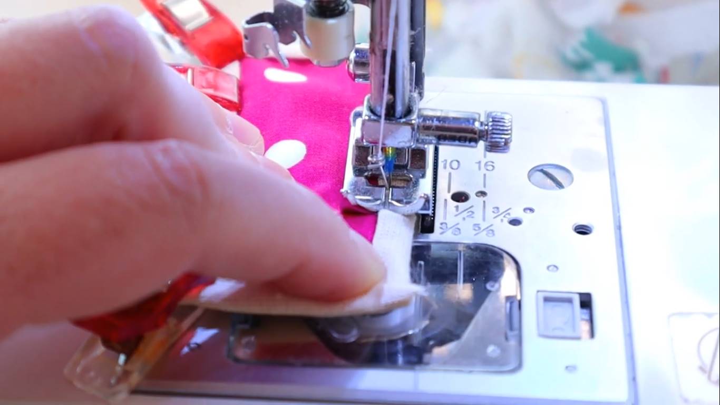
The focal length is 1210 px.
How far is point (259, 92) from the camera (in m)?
0.229
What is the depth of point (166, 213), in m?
0.163
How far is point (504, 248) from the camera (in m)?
0.197
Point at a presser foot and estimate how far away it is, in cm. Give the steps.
Pixel: (388, 176)
Opposite edges: (348, 155), (432, 198)
Apparent size = sqrt((432 - 348)^2 + (198 - 155)^2) = 94 px
True size ≈ 1.6 cm
Distance = focal length * true size / apparent size = 1210 * 1.6 / 94 = 20.6 cm
